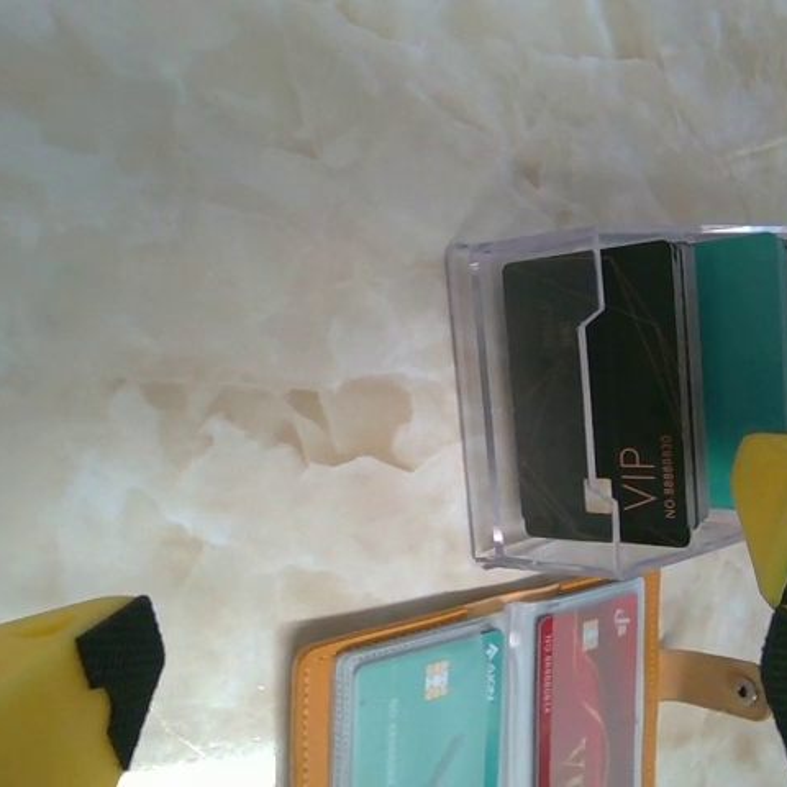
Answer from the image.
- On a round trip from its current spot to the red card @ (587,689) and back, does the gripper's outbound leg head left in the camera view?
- no
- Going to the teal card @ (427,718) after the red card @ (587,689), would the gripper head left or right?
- left
